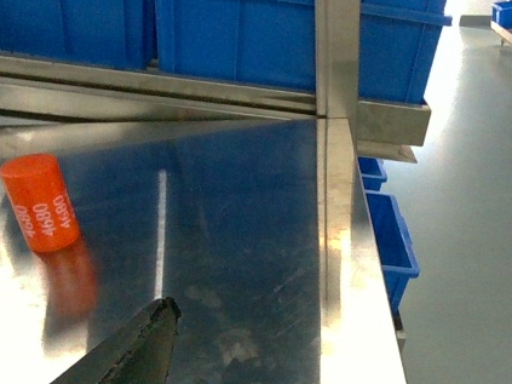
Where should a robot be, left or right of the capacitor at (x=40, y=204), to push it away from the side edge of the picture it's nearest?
left

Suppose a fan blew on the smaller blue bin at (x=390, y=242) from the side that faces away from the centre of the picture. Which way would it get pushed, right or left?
left

